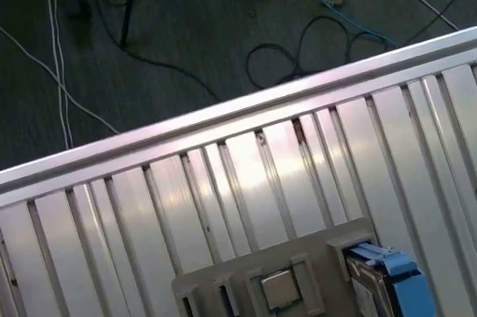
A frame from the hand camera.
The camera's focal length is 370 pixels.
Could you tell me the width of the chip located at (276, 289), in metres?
0.033 m

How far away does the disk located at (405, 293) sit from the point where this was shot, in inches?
8.6 in

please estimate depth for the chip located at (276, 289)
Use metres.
0.357 m

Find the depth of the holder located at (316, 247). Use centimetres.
36.9 cm

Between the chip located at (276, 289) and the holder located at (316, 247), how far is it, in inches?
2.2 in

